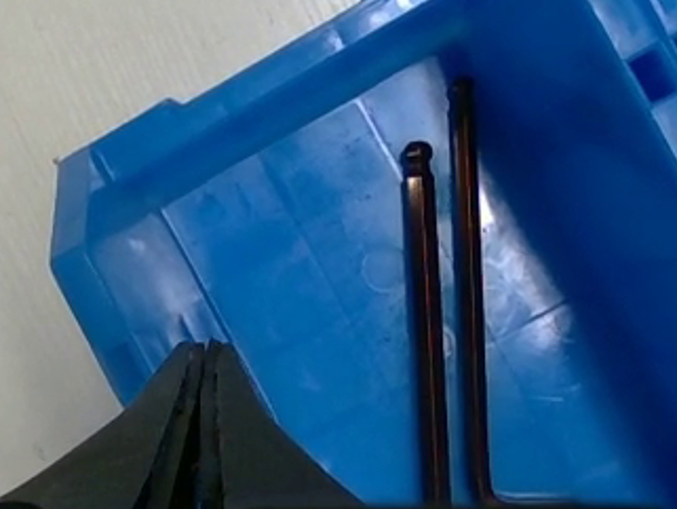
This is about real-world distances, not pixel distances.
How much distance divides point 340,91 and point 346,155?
0.081 feet

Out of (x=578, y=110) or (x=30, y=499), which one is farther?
(x=578, y=110)

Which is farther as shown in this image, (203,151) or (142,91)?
(142,91)

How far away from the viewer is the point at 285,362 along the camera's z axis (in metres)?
0.306

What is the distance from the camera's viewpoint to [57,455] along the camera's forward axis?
31.0cm

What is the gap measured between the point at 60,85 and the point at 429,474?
0.658 ft

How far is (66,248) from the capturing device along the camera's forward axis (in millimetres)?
199

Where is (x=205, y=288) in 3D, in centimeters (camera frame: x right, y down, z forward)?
(-5.0, 1.3, 30.6)

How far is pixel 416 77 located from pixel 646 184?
0.111m

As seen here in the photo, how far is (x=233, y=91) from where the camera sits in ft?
0.837

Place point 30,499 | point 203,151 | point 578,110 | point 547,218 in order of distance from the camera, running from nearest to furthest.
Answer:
point 30,499 < point 578,110 < point 203,151 < point 547,218

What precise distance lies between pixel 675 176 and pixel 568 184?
3.00 inches

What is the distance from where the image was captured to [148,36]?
30.8 cm

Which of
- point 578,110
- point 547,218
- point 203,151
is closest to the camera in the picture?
point 578,110

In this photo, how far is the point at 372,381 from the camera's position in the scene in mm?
306

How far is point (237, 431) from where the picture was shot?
98 millimetres

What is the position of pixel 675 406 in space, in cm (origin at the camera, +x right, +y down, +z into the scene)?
(11.3, 5.2, 29.3)

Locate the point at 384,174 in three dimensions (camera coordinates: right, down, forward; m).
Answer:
(0.016, -0.029, 0.305)

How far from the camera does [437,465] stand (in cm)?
30.2

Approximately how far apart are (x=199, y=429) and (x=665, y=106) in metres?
0.142

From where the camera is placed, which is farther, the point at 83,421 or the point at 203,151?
the point at 83,421

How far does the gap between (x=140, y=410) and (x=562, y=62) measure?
0.538 ft

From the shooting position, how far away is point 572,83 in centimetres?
22.9
